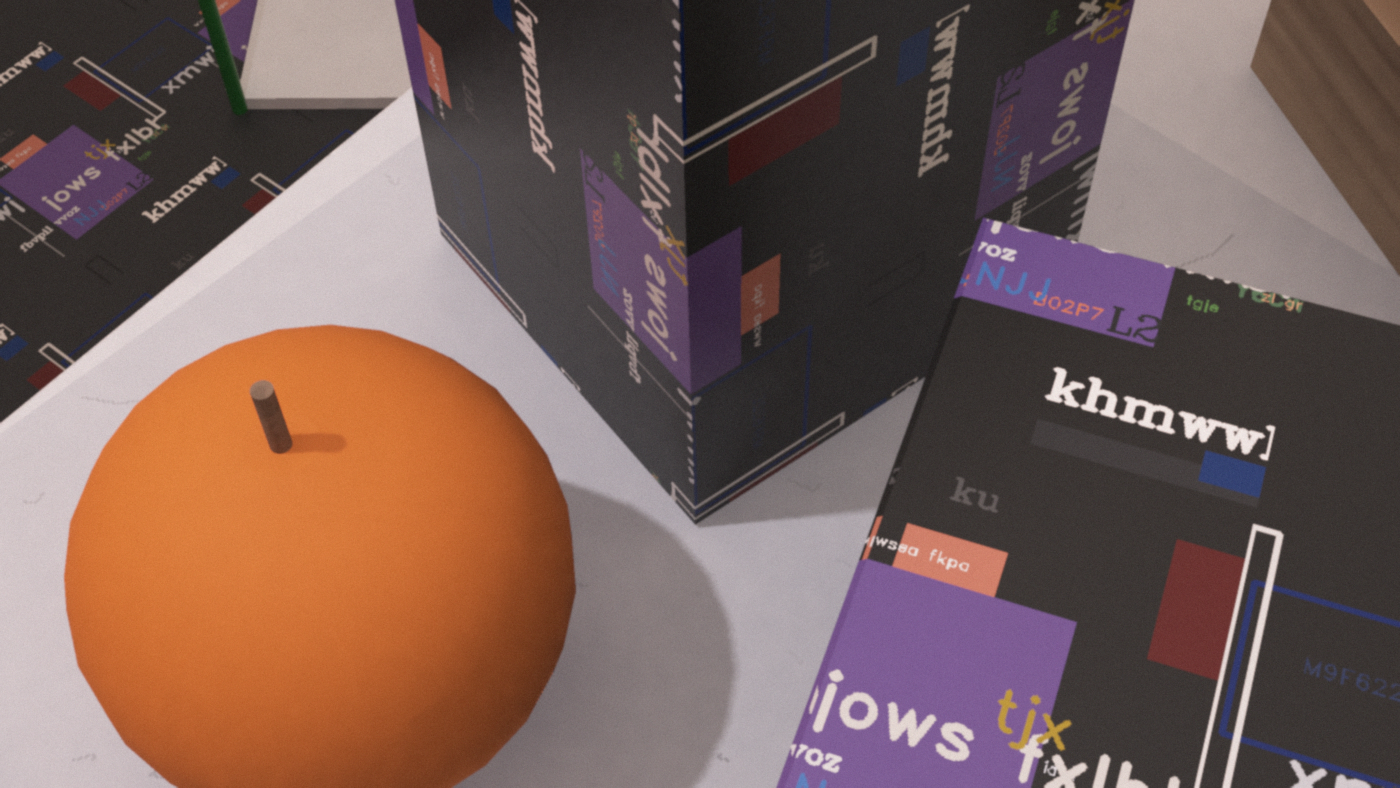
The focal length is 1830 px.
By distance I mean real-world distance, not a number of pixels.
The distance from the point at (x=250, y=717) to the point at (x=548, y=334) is 88 millimeters.
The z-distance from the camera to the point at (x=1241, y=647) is 169 millimeters.
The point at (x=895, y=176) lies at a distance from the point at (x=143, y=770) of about 122 millimeters.
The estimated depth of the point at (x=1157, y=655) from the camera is 169 millimeters.
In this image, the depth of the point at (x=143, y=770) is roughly 236 millimeters.
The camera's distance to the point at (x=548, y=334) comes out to 267 millimeters.
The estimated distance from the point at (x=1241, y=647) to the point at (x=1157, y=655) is 8 millimeters.
